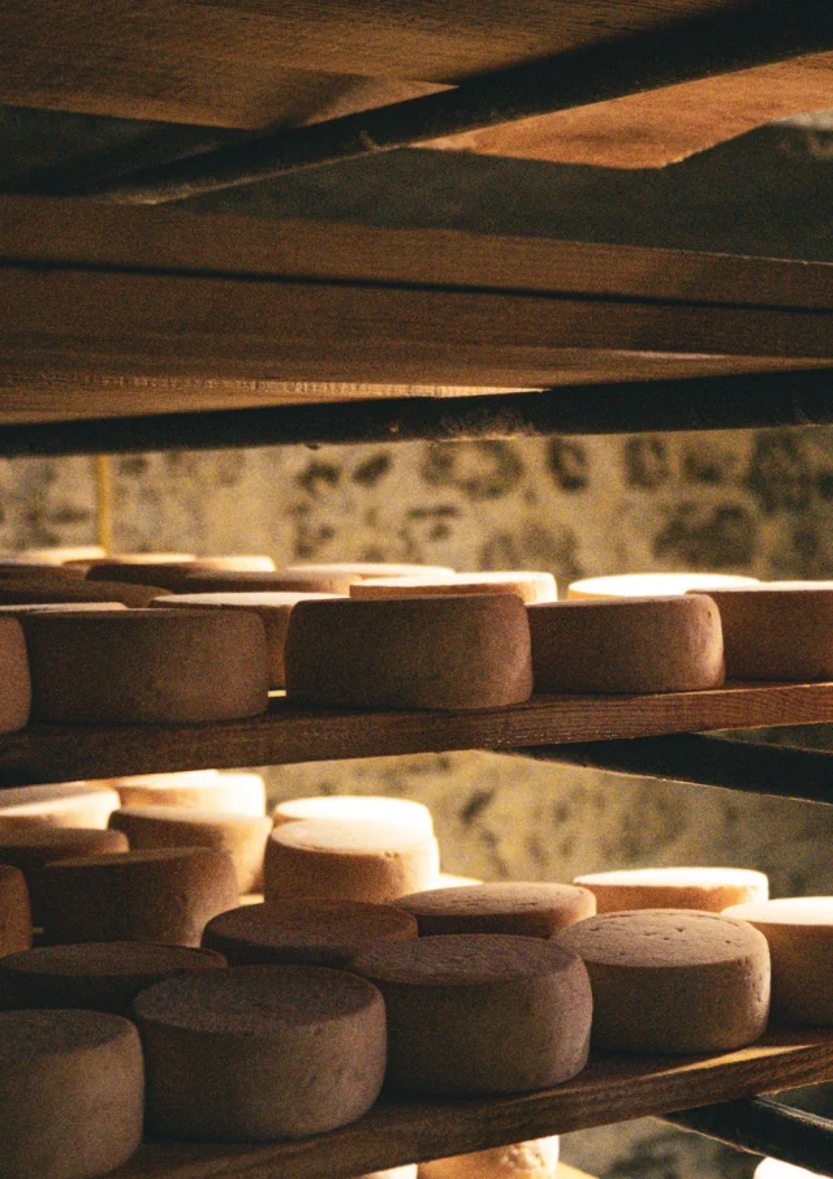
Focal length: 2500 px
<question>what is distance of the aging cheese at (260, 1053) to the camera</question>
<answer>The aging cheese at (260, 1053) sits about 2.55 meters away.</answer>
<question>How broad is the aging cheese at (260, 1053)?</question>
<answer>I'd say 0.25 meters.</answer>
